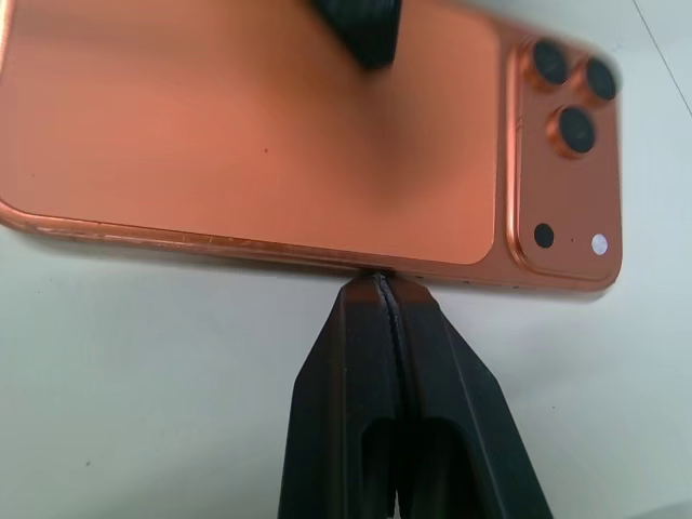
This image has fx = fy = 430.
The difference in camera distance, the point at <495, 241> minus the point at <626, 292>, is -2cm.
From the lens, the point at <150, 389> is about 8cm away.
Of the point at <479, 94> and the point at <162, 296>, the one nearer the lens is the point at <162, 296>.
